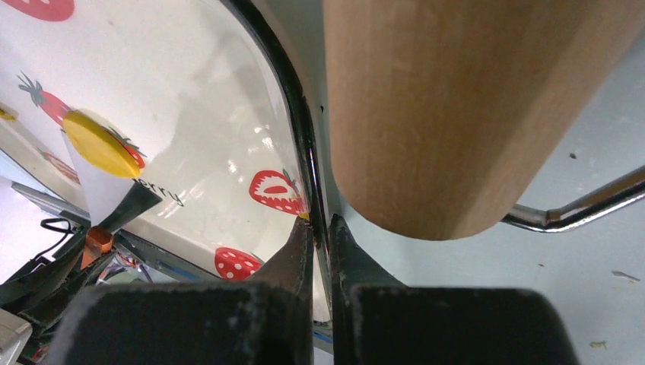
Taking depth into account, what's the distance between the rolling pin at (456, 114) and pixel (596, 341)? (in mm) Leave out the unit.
148
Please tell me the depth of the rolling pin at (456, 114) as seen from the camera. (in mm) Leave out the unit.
39
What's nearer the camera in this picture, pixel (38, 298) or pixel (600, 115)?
pixel (600, 115)
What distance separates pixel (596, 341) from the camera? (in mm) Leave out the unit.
130
